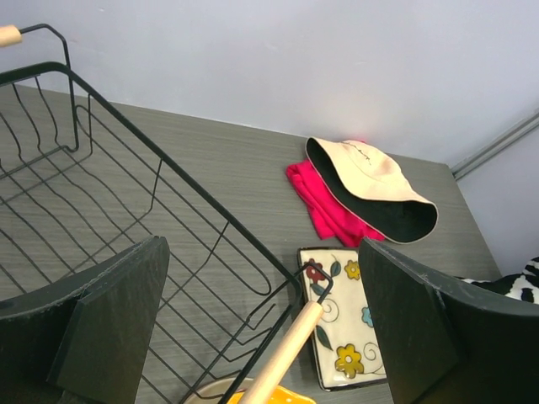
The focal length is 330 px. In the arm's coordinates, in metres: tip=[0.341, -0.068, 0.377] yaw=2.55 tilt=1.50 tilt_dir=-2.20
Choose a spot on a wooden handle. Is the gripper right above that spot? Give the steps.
Wooden handle: pixel (261, 390)
Spot straight below the gripper: (161, 368)
Offset right in the picture ≈ 0.060 m
Offset up in the picture ≈ -0.042 m
Picture right, in the arm's axes = (cos(yaw), sin(yaw)) = (cos(2.55), sin(2.55)) = (-0.830, 0.558)
Picture up, in the arm's axes = (-sin(yaw), cos(yaw)) = (-0.558, -0.830)
Move = offset right × picture right + offset up × picture up = 0.060 × (-0.830, 0.558) + (-0.042) × (-0.558, -0.830) = (-0.026, 0.068) m
New position = tip + move = (0.341, -0.068) + (-0.026, 0.068) = (0.315, 0.000) m
Length of the move = √((-0.026)² + 0.068²) = 0.073 m
Lined up (within 0.02 m)? 0.073 ≥ 0.02, so no
